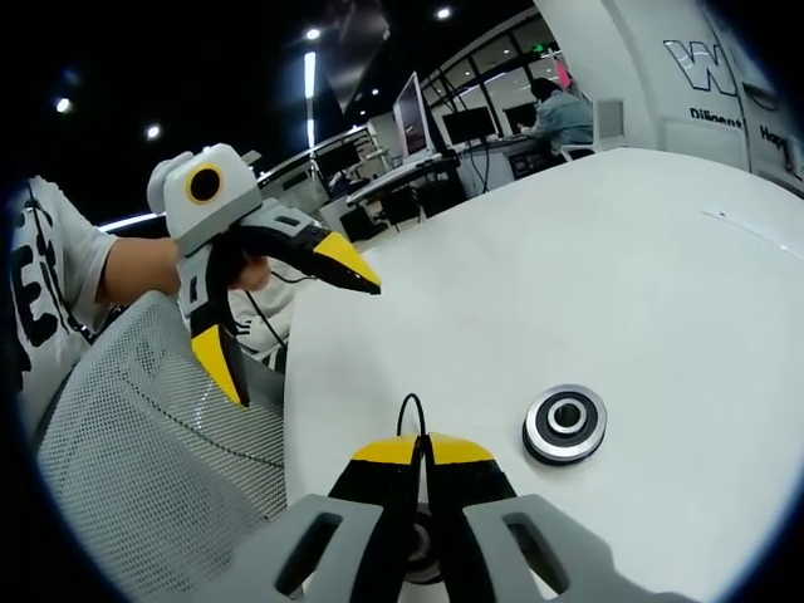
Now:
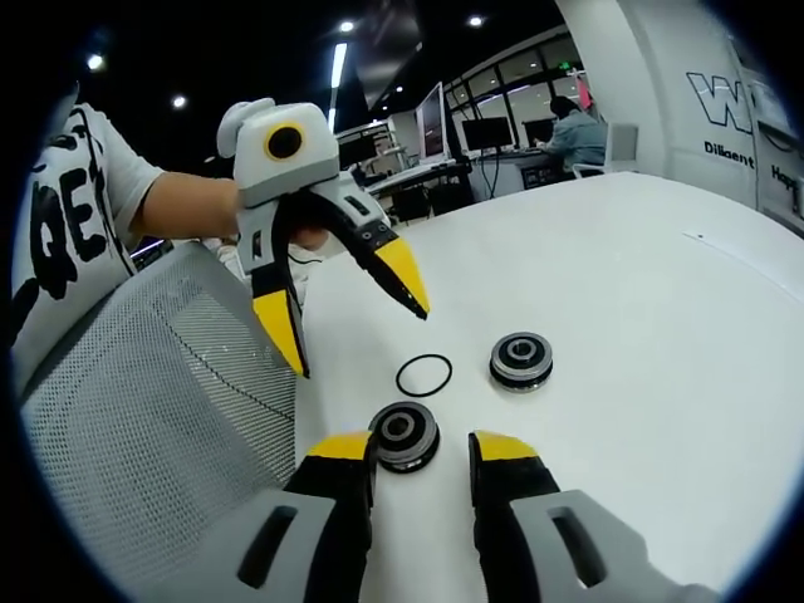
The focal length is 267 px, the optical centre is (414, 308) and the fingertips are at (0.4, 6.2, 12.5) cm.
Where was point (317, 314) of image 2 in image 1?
[300, 348]
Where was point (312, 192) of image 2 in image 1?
[242, 226]
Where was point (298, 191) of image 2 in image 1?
[228, 229]
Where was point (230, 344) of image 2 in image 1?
[204, 397]
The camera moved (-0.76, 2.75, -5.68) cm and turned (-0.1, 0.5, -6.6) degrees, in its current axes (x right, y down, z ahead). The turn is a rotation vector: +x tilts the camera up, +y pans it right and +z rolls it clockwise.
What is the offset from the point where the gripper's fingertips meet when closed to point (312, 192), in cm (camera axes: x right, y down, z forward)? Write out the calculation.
In image 1: (242, 226)
Lens distortion: too large to triangulate
Depth ≈ 17.0 cm
Right of the camera ≈ -7.4 cm
Down from the camera ≈ -8.4 cm
Offset = (right, down, depth) - fingertips = (-7.4, -8.4, 17.0) - (0.4, 6.2, 12.5) = (-7.8, -14.6, 4.5) cm
Would the fingertips close on that exact spot? no
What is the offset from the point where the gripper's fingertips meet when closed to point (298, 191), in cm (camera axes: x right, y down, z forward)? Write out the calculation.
In image 1: (228, 229)
Lens distortion: too large to triangulate
Depth ≈ 17.0 cm
Right of the camera ≈ -8.6 cm
Down from the camera ≈ -8.6 cm
Offset = (right, down, depth) - fingertips = (-8.6, -8.6, 17.0) - (0.4, 6.2, 12.5) = (-9.0, -14.8, 4.5) cm
Would the fingertips close on that exact spot? no
